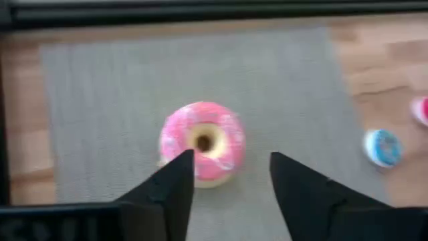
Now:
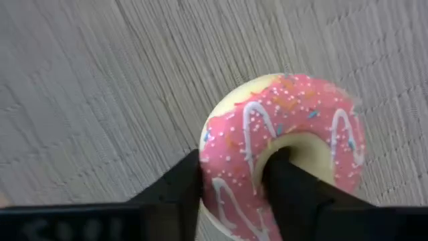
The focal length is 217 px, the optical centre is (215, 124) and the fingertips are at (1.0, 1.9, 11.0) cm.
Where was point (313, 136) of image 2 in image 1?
[214, 124]
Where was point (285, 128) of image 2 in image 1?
[201, 120]
